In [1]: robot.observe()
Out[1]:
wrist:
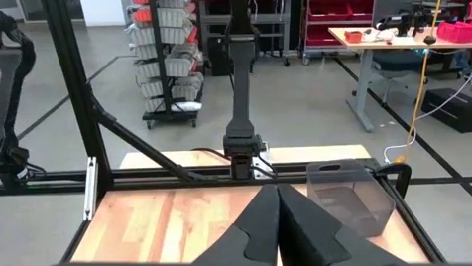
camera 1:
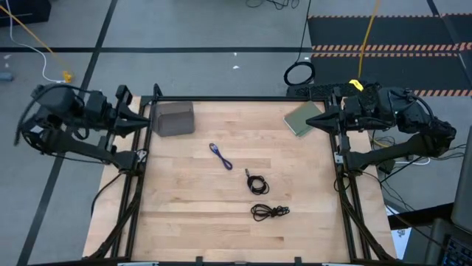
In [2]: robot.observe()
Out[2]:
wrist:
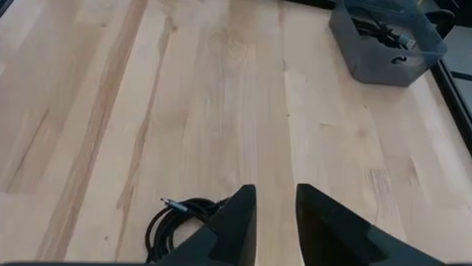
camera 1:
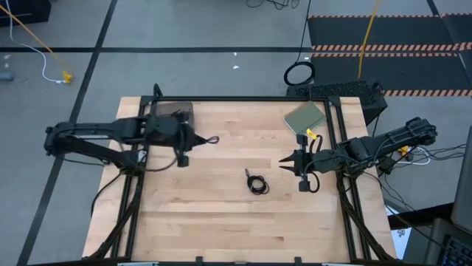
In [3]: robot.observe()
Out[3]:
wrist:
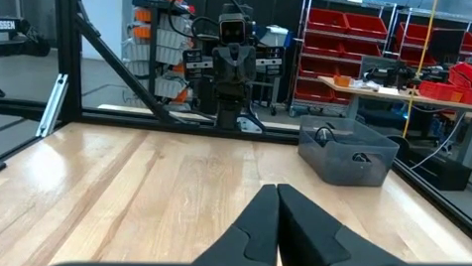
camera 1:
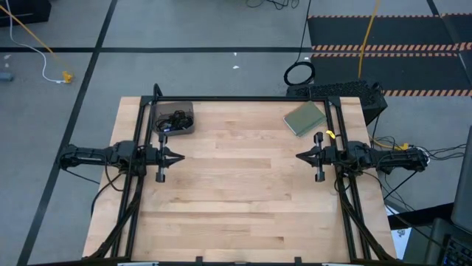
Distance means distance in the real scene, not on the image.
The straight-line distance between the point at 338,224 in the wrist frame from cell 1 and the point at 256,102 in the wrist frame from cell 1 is 3.13 meters.
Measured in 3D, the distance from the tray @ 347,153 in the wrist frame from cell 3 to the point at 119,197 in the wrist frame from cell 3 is 0.37 meters.
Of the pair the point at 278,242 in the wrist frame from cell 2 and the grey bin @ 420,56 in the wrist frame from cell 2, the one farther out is the grey bin @ 420,56 in the wrist frame from cell 2.
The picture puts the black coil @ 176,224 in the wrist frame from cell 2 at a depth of 0.32 meters.
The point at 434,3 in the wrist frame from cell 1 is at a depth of 2.84 meters.
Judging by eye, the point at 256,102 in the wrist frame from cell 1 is 3.18 meters from the camera.
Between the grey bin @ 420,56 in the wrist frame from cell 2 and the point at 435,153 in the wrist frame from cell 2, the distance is 0.15 meters.
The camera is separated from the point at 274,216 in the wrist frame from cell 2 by 0.36 meters.
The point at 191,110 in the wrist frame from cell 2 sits 0.42 meters from the camera.
